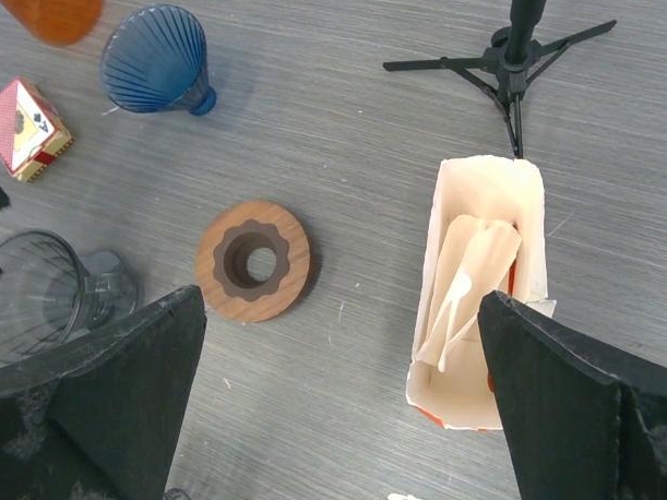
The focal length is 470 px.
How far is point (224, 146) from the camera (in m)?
0.439
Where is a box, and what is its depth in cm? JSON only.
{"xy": [30, 137], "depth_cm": 46.2}
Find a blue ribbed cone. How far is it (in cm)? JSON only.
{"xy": [154, 66], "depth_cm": 41.3}
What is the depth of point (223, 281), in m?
0.385
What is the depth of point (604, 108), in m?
0.376
